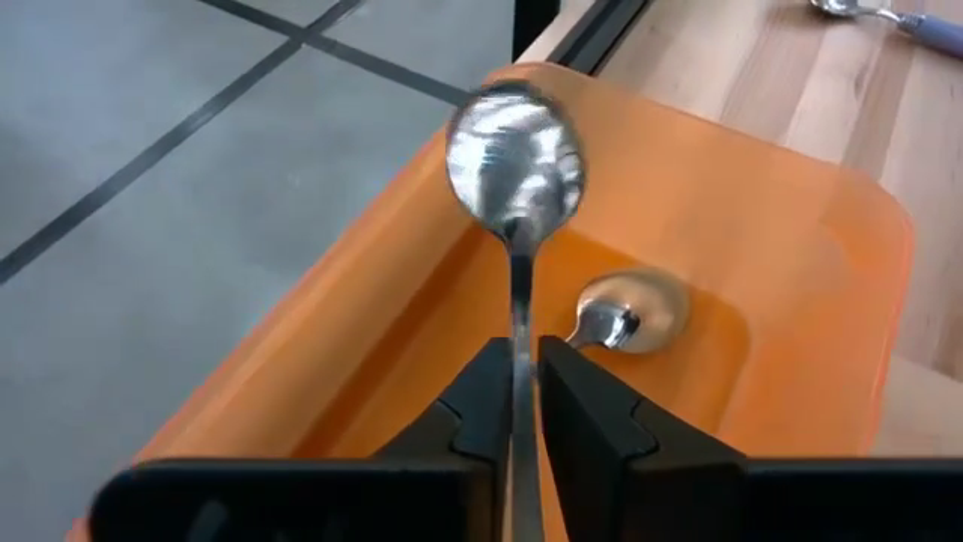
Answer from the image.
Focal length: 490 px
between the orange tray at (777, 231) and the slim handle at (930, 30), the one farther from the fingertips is the slim handle.
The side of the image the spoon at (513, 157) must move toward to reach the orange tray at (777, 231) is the right.
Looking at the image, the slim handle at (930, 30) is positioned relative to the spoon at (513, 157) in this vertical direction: up.
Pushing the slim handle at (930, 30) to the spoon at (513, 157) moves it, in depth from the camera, closer
